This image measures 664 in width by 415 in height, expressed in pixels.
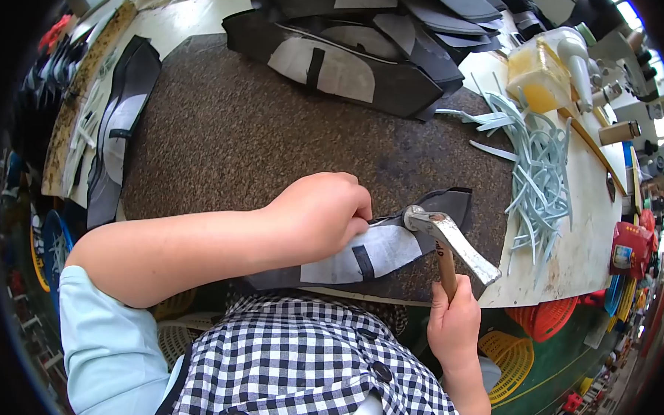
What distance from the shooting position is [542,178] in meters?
0.276

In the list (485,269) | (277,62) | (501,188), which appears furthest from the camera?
(501,188)

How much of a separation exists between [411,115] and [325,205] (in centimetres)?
19.9

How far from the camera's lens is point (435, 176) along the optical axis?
28.4 cm

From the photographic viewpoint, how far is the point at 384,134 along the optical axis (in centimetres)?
28.0

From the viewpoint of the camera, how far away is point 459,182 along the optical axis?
288mm

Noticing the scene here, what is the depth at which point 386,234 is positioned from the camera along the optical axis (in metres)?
0.263

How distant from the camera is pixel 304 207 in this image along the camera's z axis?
6.75 inches

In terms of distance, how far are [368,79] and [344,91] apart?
3.5cm

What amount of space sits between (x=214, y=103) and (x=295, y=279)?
0.867 ft

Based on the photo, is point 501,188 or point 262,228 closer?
point 262,228

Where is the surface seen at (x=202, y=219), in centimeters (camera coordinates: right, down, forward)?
(-9.7, 0.8, 15.0)

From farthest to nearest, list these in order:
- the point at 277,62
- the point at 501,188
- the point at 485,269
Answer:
the point at 501,188 > the point at 277,62 > the point at 485,269

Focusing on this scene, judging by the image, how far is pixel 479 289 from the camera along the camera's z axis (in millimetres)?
290

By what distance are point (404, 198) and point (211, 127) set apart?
0.277 meters

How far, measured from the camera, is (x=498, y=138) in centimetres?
29.2

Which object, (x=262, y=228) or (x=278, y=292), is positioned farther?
(x=278, y=292)

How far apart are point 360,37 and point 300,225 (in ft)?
0.787

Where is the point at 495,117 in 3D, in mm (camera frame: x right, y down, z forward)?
(268, -151, 283)

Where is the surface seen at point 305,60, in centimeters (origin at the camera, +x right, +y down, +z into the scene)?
(-3.3, -17.5, 23.0)

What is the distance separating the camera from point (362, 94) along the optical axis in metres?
0.265

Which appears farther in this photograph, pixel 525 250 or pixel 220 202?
pixel 525 250

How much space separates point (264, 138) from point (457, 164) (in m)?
0.266
